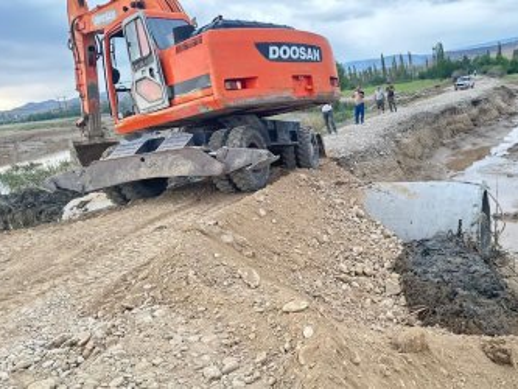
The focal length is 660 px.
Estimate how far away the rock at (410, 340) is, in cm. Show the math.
Edges: (390, 343), (427, 339)
Actual size ≈ 26.3 cm
Apparent size = √((427 − 390)² + (343 − 339)²) = 37 px
Depth = focal length × actual size / apparent size = 660 × 26.3 / 37 = 469.1 cm
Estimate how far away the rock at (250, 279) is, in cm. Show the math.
Edges: (240, 268), (258, 287)
Actual size ≈ 20.9 cm
Apparent size = √((258 − 240)² + (287 − 268)²) = 26 px
Depth = focal length × actual size / apparent size = 660 × 20.9 / 26 = 530.5 cm
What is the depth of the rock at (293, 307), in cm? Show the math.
Edges: (281, 307), (309, 305)
Actual size ≈ 19.4 cm
Apparent size = √((309 − 281)² + (307 − 305)²) = 28 px
Depth = focal length × actual size / apparent size = 660 × 19.4 / 28 = 457.3 cm
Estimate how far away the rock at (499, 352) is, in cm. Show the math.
Edges: (489, 339), (512, 366)
Actual size ≈ 26.4 cm
Apparent size = √((512 − 489)² + (366 − 339)²) = 35 px
Depth = focal length × actual size / apparent size = 660 × 26.4 / 35 = 497.8 cm
